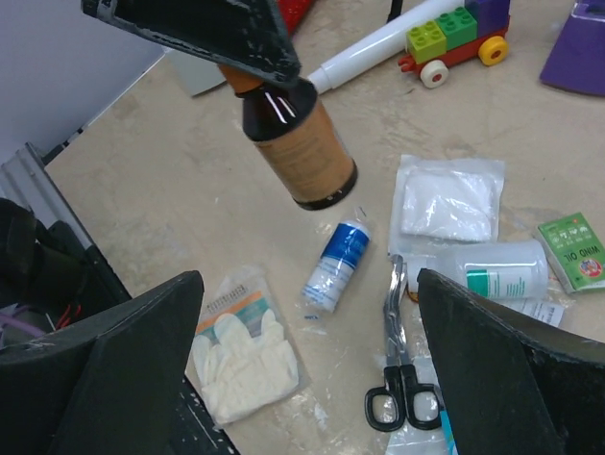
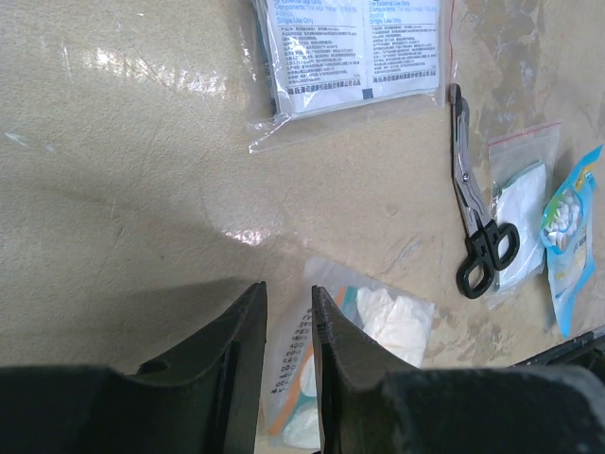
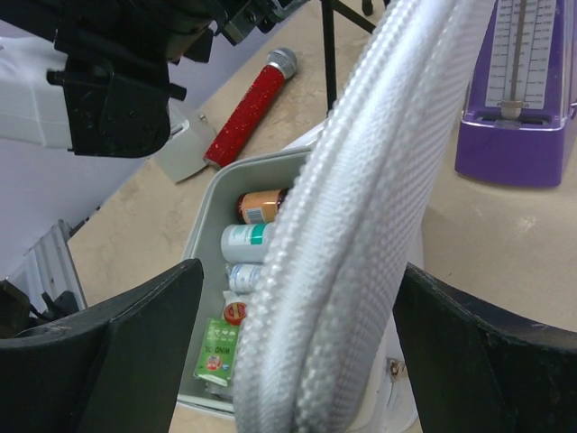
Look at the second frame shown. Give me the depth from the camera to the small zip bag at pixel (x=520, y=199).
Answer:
Roughly 26.2cm.
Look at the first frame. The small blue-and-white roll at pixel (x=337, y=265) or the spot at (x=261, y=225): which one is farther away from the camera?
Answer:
The spot at (x=261, y=225).
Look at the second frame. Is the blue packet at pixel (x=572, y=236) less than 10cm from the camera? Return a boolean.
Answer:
False
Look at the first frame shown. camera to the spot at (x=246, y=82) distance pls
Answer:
Roughly 17.7cm.
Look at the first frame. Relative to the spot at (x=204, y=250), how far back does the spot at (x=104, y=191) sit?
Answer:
Roughly 8.8cm.
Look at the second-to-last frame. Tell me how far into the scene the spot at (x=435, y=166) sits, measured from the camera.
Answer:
Roughly 21.1cm.
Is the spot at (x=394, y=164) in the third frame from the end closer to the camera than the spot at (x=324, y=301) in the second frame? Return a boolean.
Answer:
False
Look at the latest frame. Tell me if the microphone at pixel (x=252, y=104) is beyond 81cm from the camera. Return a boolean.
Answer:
False
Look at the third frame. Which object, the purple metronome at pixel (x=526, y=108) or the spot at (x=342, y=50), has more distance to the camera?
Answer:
The spot at (x=342, y=50).
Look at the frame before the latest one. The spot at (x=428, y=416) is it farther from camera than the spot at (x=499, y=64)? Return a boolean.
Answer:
False
